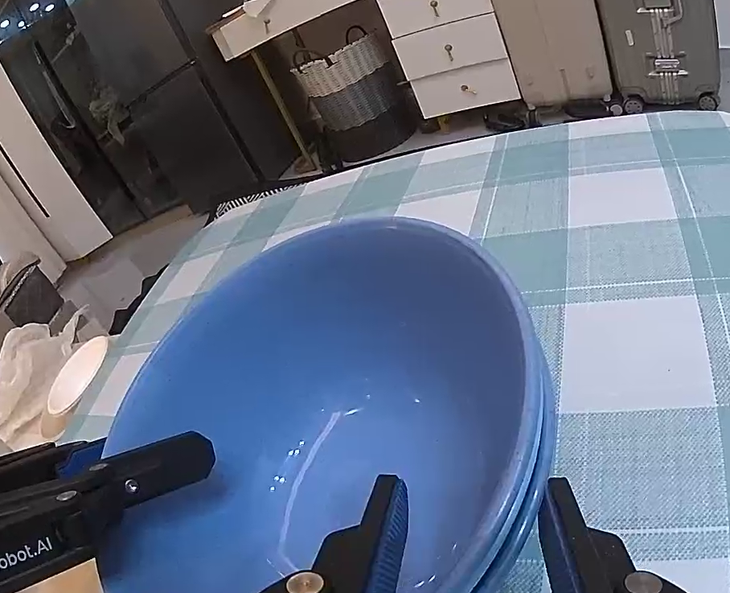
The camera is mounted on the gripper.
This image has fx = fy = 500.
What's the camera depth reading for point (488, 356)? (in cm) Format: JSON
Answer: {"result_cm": 16.9}
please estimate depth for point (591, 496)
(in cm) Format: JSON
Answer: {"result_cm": 18.9}
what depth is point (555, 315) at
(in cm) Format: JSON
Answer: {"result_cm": 28.2}
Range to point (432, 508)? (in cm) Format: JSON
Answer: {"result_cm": 16.9}
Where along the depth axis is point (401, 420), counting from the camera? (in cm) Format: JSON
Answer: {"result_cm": 20.9}
